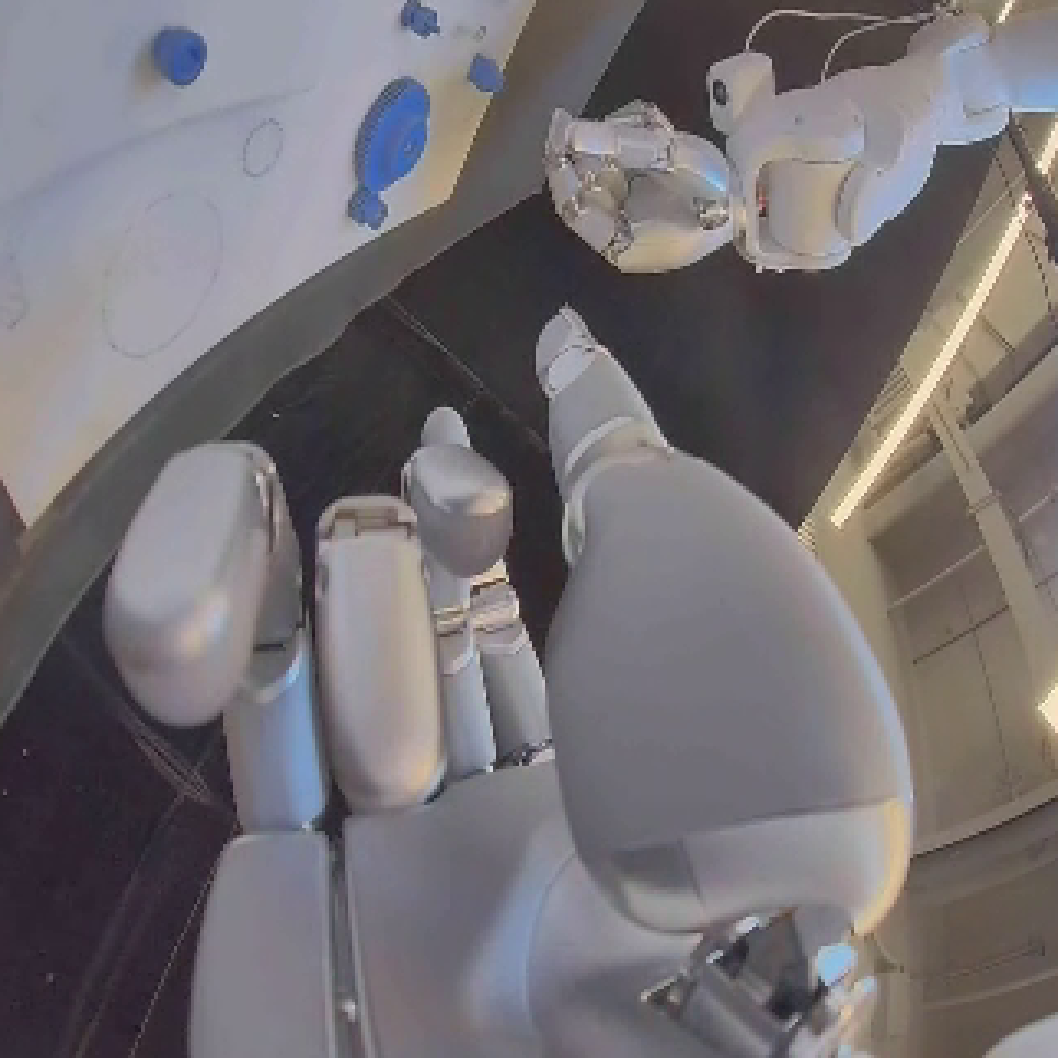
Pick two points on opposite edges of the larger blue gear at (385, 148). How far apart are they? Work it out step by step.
Physical size: about 5.7 cm
Opposite edges: (368, 184), (418, 84)
Size in the image = sqrt((418 - 368)^2 + (184 - 84)^2) = 112 px
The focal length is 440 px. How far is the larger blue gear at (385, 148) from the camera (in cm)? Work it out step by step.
Depth = focal length * physical size / size in the image = 440 * 5.7 / 112 = 22.4 cm
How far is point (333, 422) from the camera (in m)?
0.688
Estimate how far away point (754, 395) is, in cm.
112.1
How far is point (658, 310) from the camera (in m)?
1.029
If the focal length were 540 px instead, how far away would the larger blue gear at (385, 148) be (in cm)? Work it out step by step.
Depth = focal length * physical size / size in the image = 540 * 5.7 / 112 = 27.5 cm
